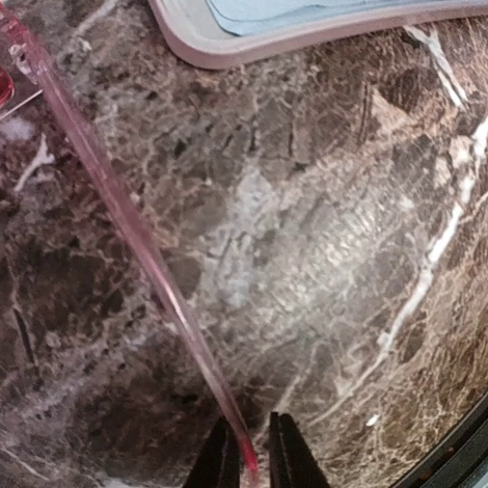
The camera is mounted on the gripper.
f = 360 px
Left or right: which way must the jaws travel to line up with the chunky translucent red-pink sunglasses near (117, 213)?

Left

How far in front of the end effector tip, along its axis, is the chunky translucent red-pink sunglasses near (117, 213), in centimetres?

2.5 centimetres

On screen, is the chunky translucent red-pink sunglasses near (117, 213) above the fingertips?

Yes

